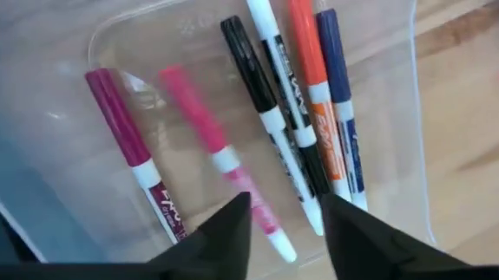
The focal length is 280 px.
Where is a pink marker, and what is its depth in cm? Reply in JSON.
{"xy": [180, 87], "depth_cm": 14.4}
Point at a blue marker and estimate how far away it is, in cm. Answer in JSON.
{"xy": [326, 17], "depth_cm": 13.8}
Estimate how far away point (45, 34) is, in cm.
12.5
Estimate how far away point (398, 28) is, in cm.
16.0
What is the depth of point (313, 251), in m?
0.20
